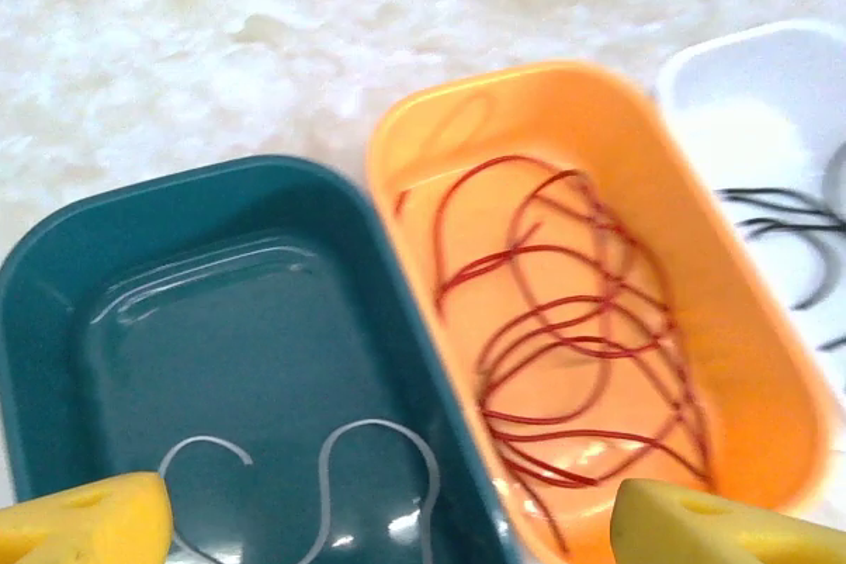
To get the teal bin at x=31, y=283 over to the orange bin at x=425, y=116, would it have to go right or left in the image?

Right.

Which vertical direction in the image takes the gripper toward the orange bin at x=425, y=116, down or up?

Up.

